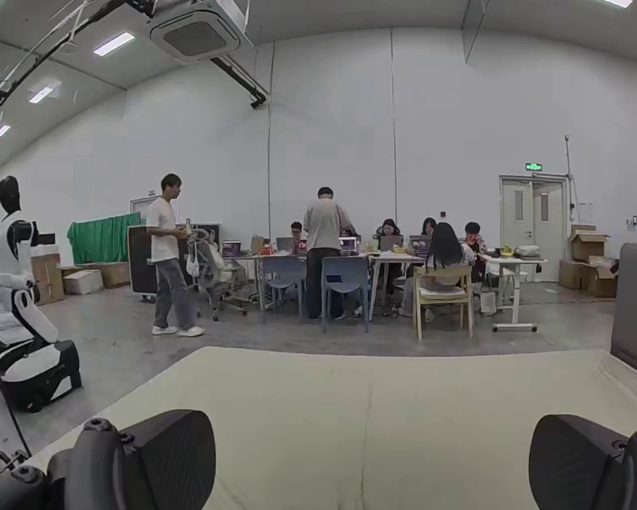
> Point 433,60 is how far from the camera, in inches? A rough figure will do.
Looks like 213 inches.
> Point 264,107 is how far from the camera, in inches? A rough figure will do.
Looks like 252 inches.
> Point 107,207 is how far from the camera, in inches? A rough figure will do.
Looks like 306 inches.
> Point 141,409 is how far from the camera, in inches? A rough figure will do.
Looks like 36 inches.
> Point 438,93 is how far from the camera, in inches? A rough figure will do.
Looks like 215 inches.
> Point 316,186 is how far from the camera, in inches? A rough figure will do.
Looks like 244 inches.
